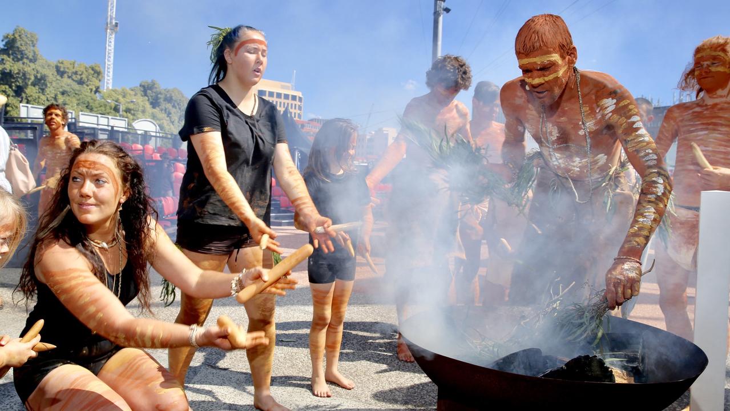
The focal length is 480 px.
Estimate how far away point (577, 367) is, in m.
1.681
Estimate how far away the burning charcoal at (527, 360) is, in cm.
191.3
